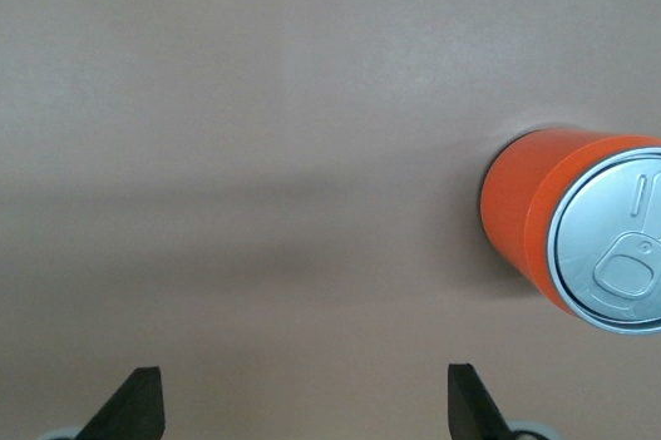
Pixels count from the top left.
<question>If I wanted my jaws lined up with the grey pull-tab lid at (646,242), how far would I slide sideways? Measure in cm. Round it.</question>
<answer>right 28 cm</answer>
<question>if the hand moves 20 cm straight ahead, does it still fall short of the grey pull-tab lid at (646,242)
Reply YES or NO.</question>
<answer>YES</answer>
